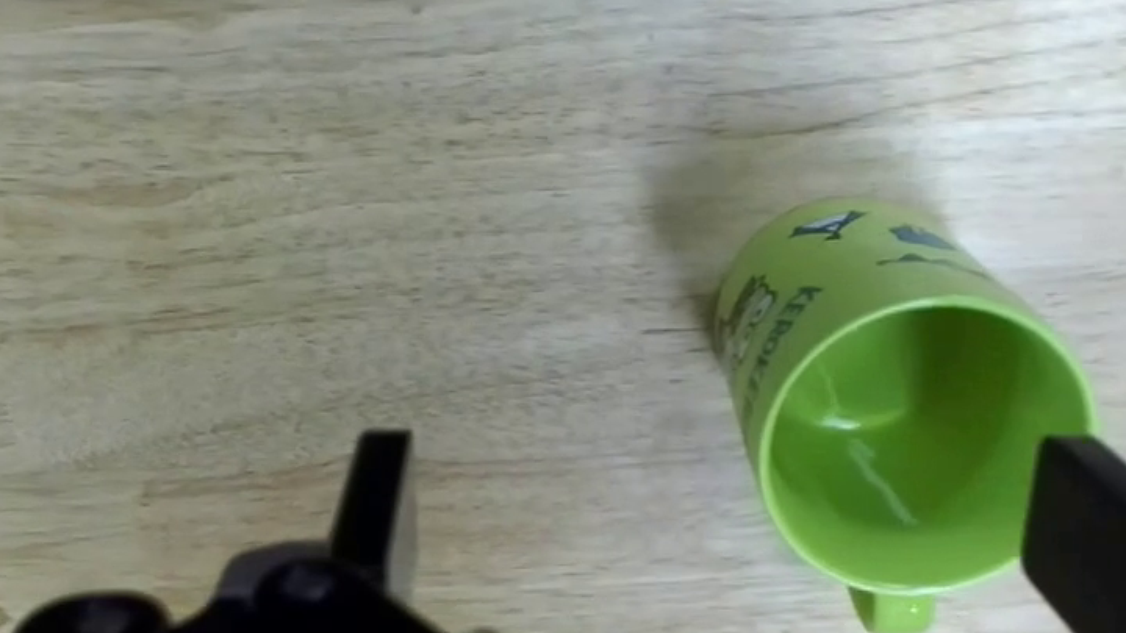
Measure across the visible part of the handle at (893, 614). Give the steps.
Physical span ≈ 2.2 cm
Opposite edges: (855, 611), (934, 619)
Span in the image = √((934 - 855)² + (619 - 611)²) = 79 px
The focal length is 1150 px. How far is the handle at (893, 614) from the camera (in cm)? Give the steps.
Distance = focal length × physical span / span in the image = 1150 × 2.2 / 79 = 32.0 cm
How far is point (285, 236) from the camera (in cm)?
37.4
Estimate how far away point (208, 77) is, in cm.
35.6
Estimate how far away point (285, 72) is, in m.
0.354
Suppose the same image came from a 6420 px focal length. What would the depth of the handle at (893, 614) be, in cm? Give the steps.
Distance = focal length × physical span / span in the image = 6420 × 2.2 / 79 = 178.8 cm
